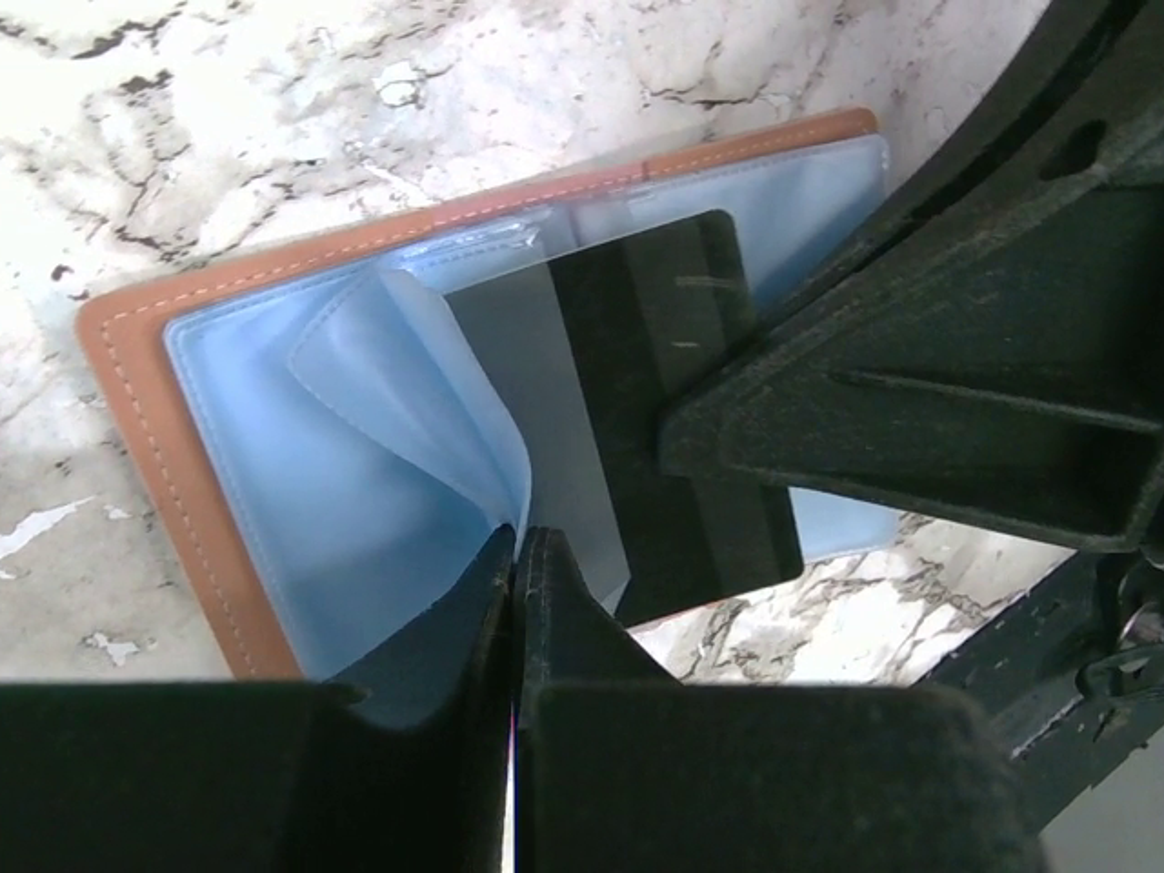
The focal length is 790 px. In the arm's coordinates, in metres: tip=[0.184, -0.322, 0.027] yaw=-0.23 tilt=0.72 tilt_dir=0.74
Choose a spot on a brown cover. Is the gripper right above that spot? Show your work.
Brown cover: pixel (122, 319)
Going straight down, the gripper lands at: (492, 516)
Error right in the picture ≈ -0.062 m
Error up in the picture ≈ 0.045 m
Picture right, in the arm's axes = (cos(yaw), sin(yaw)) = (cos(-0.23), sin(-0.23)) = (0.974, -0.228)
Picture up, in the arm's axes = (-sin(yaw), cos(yaw)) = (0.228, 0.974)
Move = error right × picture right + error up × picture up = -0.062 × (0.974, -0.228) + 0.045 × (0.228, 0.974) = (-0.050, 0.058) m
New position = tip + move = (0.184, -0.322) + (-0.050, 0.058) = (0.134, -0.264) m
Distance to move = √((-0.050)² + 0.058²) = 0.077 m
Lined up (within 0.02 m)? 0.077 ≥ 0.02, so no
